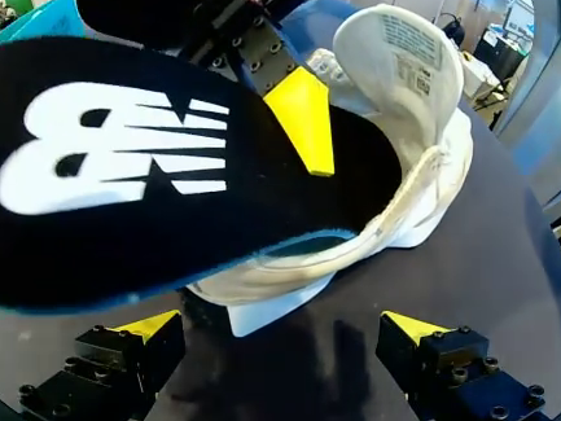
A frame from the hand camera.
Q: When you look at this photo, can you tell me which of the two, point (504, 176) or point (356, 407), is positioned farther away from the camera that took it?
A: point (504, 176)
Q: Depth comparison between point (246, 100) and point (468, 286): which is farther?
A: point (468, 286)
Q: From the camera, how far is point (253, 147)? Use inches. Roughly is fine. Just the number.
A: 3
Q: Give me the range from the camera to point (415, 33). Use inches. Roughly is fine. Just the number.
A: 4
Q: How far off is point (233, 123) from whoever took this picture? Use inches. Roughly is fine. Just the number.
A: 3
